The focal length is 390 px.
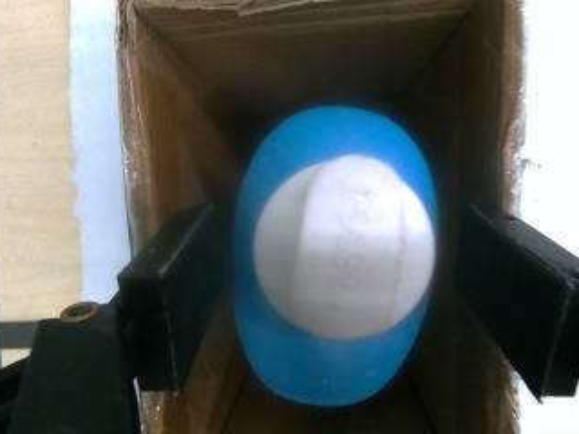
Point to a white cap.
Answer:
[342, 245]

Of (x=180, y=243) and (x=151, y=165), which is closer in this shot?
(x=180, y=243)

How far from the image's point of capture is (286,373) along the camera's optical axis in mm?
99

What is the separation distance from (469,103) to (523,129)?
0.023 metres

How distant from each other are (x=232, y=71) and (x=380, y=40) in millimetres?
52

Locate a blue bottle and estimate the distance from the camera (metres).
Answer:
[324,371], 0.096 metres

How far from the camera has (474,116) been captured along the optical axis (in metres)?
0.111

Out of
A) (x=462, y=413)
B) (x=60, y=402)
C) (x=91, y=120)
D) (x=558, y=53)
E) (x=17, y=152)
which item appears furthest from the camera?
(x=17, y=152)

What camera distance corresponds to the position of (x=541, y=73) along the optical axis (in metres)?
0.247

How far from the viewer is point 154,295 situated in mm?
70

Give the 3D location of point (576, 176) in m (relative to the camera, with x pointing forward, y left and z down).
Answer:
(0.247, -0.186, -0.026)

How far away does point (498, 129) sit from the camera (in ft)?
0.321

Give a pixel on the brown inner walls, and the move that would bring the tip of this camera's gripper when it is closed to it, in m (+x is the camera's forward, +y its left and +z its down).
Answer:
[180,136], offset (0.013, 0.048, -0.033)

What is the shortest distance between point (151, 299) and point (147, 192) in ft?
0.138

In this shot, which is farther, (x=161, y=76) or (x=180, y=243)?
(x=161, y=76)

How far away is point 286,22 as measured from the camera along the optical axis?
10.8cm

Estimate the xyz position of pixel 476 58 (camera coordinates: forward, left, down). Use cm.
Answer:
(10.7, -5.2, -4.4)

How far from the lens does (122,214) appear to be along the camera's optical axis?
0.280 m

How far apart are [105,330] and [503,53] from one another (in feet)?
0.345

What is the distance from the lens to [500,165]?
0.098 meters
